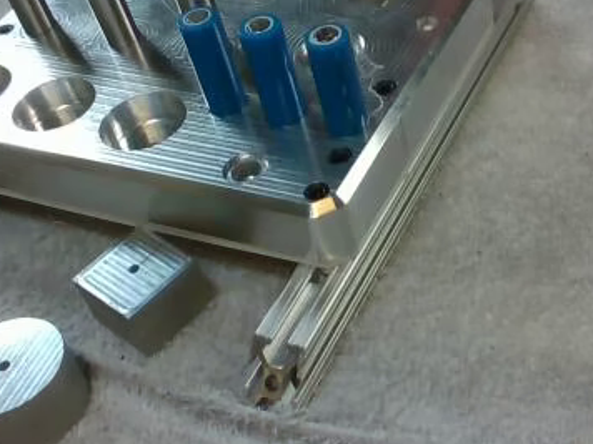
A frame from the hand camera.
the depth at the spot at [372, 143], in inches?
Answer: 17 inches
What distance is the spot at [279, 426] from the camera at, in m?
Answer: 0.40 meters
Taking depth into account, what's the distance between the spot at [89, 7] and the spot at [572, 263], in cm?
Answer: 29 centimeters
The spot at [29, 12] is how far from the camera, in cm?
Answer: 53 centimeters
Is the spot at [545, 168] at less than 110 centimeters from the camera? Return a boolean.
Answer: true
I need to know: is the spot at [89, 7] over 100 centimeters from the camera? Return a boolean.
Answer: false
